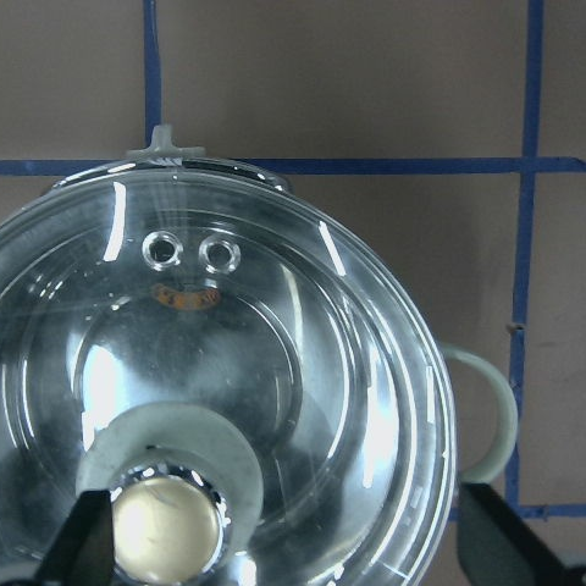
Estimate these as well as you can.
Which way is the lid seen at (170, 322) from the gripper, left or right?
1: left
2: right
1
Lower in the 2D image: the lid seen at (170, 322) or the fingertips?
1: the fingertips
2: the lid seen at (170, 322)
1
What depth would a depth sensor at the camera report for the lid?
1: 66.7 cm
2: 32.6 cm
2
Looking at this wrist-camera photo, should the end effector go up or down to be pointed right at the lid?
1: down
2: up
2
